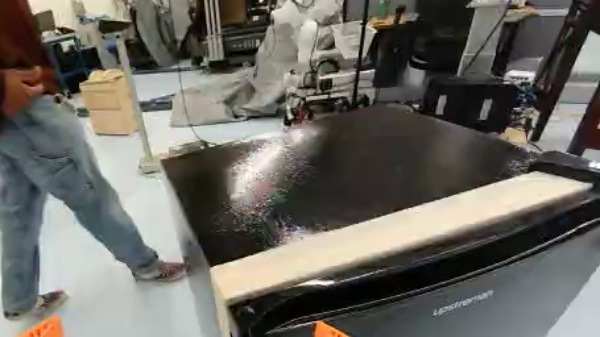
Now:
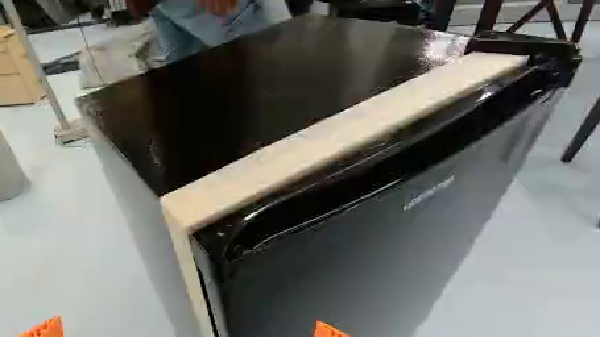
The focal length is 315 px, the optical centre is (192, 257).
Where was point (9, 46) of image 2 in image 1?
[117, 87]
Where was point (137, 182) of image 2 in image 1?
[196, 246]
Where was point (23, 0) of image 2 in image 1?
[135, 45]
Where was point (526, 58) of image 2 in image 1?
[590, 186]
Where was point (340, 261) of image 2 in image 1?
out of view
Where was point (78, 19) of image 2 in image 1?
[179, 64]
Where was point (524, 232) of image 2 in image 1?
out of view
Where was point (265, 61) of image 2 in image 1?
[331, 149]
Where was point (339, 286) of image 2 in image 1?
out of view
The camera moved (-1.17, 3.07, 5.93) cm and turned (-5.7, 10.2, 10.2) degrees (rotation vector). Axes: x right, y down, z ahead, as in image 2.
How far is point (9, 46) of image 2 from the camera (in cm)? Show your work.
Same point in image 1: (117, 87)
Lens distortion: small
Without the rotation = (117, 87) rotated by (5.7, -10.2, -10.2) degrees = (11, 54)
Shift in y = 54 − 46 = 8 px, too small to triangulate
Depth by eye ≈ 257.4 cm
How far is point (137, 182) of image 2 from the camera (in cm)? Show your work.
Same point in image 1: (196, 246)
Lens distortion: small
Without the rotation = (196, 246) rotated by (5.7, -10.2, -10.2) degrees = (135, 219)
Shift in y = 219 − 182 = 37 px
Pixels from centre = 219 − 257 = -38 px
Depth = (focal length × move down − pixels from centre × move ahead) / shift = (315 × 3.07 − (-38) × 5.93) / 37 = (967.05 − (-225.34)) / 37 = 1192.39 / 37 = 32.2 cm
